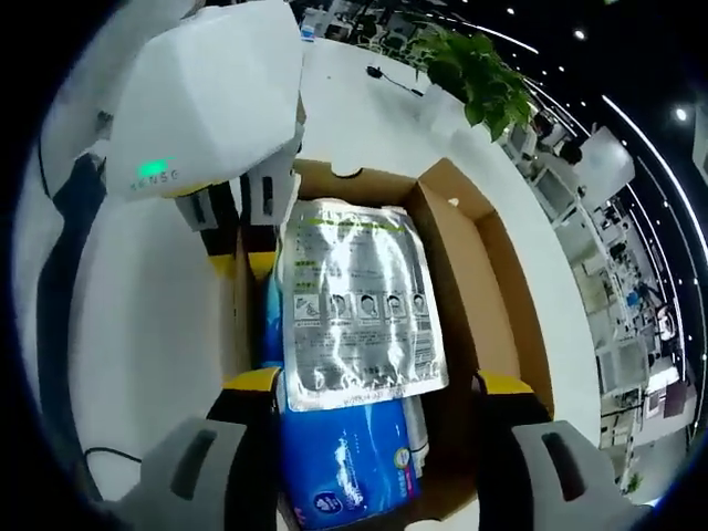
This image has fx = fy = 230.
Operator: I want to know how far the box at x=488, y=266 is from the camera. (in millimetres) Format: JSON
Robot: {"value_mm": 279}
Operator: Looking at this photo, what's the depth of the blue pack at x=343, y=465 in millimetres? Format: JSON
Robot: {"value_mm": 108}
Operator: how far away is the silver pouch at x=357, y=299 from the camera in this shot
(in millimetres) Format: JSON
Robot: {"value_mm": 163}
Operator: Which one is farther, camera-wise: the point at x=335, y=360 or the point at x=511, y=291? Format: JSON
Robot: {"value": "point at x=511, y=291"}
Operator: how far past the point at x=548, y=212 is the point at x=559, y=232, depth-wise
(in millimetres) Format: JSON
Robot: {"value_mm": 374}
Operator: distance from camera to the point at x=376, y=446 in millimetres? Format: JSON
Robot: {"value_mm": 123}
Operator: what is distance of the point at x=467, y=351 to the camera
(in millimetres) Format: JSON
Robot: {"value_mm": 158}
